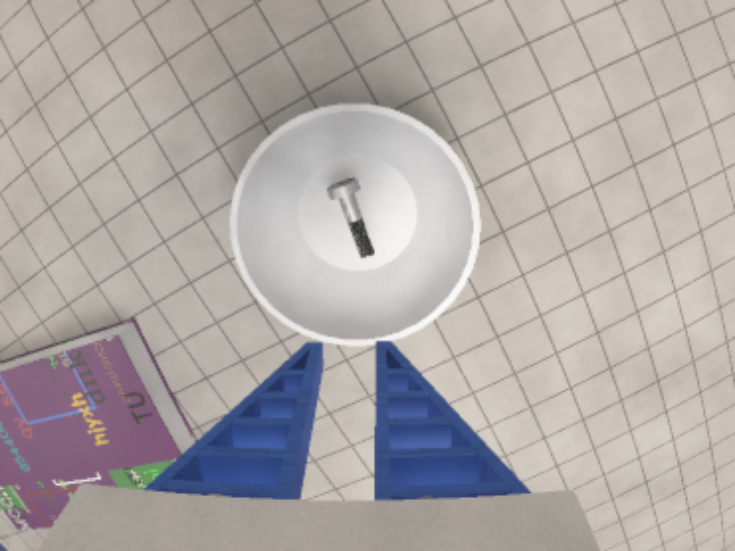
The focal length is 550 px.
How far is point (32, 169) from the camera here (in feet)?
0.87

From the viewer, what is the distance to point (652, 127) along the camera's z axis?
0.25 meters

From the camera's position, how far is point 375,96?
0.25m

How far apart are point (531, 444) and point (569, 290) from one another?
101mm

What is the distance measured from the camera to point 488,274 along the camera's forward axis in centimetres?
27.9

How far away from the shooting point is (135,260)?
0.28 meters

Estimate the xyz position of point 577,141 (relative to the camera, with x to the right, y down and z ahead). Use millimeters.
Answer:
(104, -66, 255)

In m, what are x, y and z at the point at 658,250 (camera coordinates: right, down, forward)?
(0.159, -0.014, 0.272)

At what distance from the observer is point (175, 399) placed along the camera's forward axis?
310mm

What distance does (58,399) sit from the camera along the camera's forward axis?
28.7cm

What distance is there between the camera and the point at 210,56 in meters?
0.25
